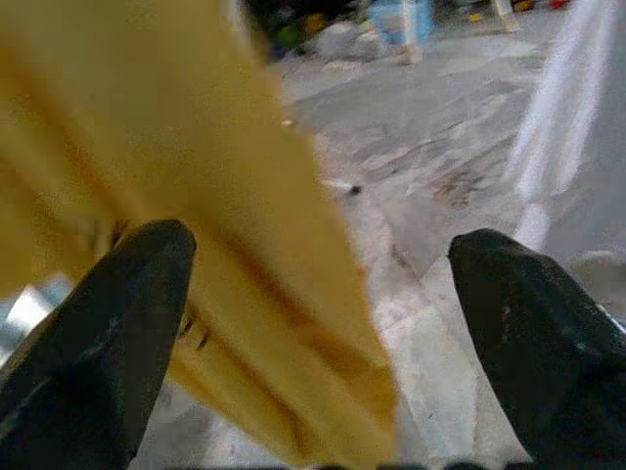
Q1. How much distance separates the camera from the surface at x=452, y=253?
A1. 4.0in.

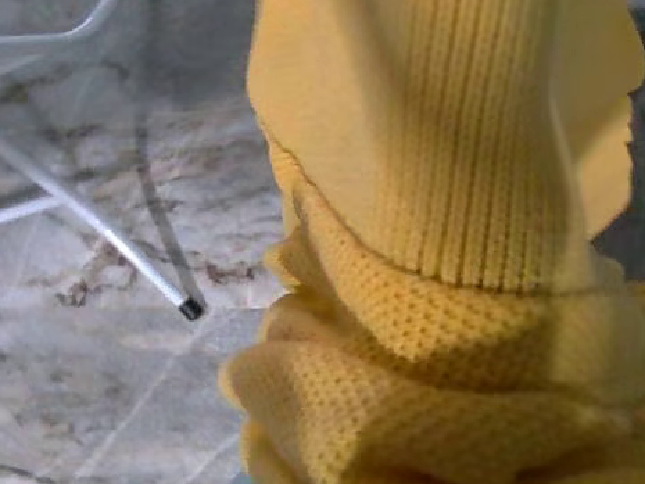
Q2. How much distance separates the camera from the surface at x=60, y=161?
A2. 38.3in.

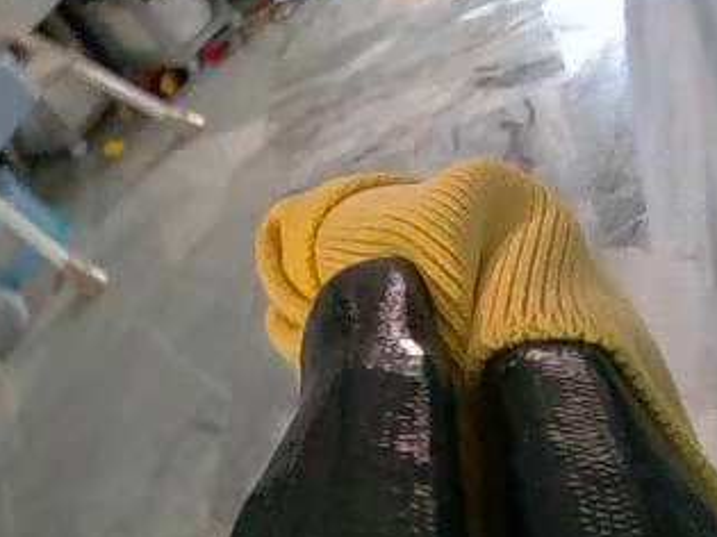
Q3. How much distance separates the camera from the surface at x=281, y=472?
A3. 2.6in.

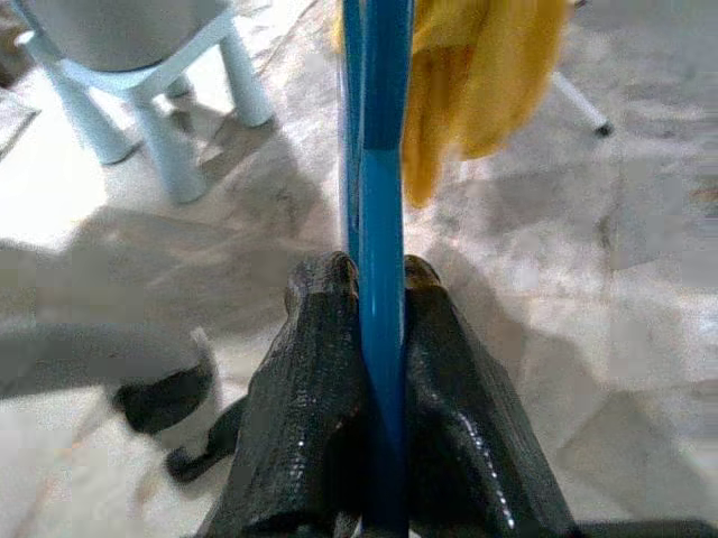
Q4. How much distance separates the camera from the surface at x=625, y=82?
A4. 45.3in.

